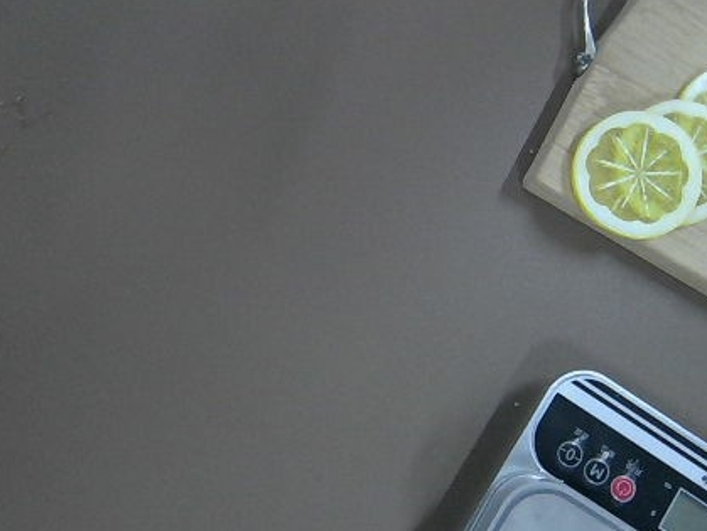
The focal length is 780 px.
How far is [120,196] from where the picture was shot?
0.353 metres

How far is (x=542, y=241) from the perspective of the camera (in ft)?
1.266

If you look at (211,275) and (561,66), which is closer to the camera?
(211,275)

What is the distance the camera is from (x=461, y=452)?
367 mm

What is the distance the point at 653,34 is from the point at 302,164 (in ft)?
0.576

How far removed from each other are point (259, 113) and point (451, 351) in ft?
0.469

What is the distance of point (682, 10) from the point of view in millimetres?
394

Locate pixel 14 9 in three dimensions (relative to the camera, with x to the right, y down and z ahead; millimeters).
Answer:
(-154, -117, 355)

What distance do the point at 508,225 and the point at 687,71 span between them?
109 millimetres

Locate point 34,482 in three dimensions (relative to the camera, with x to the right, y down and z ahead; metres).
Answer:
(-0.141, 0.096, 0.332)

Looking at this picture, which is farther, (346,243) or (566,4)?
(566,4)

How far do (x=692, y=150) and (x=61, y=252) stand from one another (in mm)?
289

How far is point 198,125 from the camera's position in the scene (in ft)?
1.192

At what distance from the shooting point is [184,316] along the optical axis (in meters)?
0.352

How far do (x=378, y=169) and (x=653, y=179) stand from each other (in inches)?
4.88

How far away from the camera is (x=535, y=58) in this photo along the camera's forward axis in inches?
15.57

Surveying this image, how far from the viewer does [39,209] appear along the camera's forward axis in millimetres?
346

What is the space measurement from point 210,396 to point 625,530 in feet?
0.623

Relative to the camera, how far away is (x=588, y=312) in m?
0.386

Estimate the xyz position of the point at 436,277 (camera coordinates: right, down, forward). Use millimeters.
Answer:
(39, 6, 375)

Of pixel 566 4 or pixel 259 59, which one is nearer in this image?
pixel 259 59
